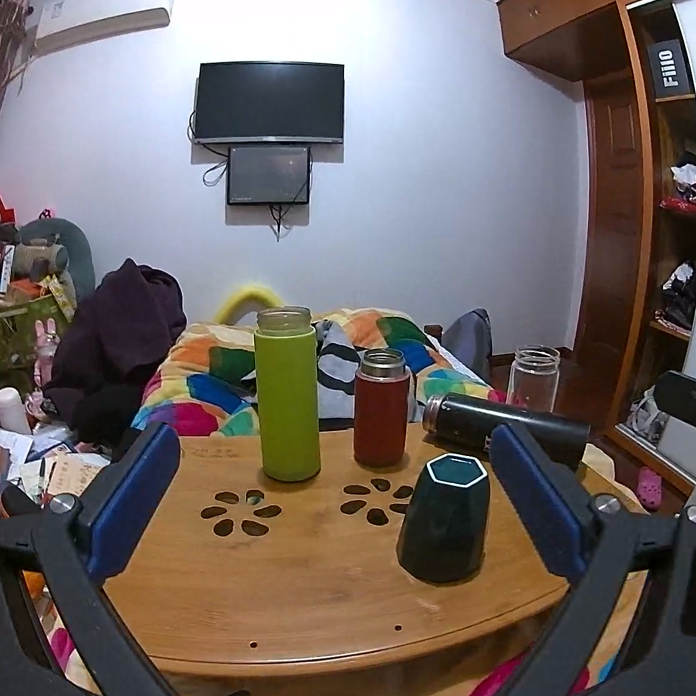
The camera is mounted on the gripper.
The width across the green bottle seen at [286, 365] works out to 6 cm.
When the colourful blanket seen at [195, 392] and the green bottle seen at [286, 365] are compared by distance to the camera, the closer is the green bottle.
